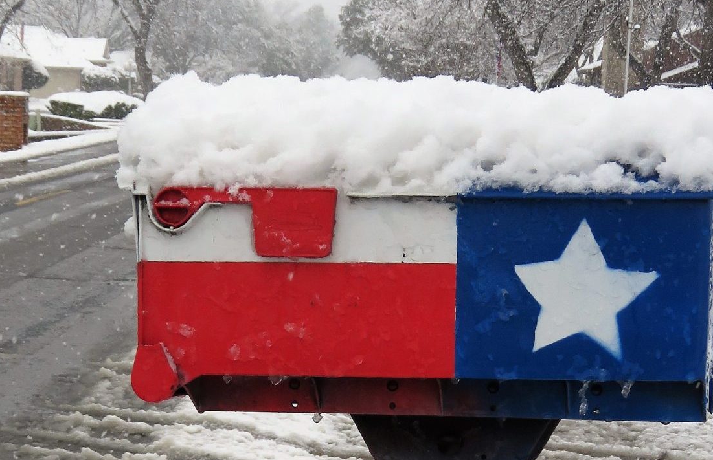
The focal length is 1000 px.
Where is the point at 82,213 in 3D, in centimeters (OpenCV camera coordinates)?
(-384, -22, 1387)

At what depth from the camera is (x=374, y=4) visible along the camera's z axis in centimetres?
6129

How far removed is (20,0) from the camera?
34.0m

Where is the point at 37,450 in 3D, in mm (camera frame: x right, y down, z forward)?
(-1585, 1099, 4940)

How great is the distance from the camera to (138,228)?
8.06 ft

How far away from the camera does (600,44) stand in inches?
2430

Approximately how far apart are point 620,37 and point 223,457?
25.9 m

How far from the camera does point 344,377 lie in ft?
8.37

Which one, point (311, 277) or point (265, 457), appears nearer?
point (311, 277)

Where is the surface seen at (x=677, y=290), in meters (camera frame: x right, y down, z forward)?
(0.75, 0.14, 2.40)

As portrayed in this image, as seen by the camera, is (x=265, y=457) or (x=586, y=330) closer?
(x=586, y=330)

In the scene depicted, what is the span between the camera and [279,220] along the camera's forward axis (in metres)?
2.38

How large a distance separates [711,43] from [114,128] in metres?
19.0

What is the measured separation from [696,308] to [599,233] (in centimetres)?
29

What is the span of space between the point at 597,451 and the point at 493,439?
2.85 m

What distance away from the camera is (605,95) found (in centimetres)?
261

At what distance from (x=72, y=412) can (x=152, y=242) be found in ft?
11.4

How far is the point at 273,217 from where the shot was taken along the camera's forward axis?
2385 millimetres

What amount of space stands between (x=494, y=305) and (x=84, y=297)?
6.80 meters

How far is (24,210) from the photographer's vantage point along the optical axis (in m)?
13.9
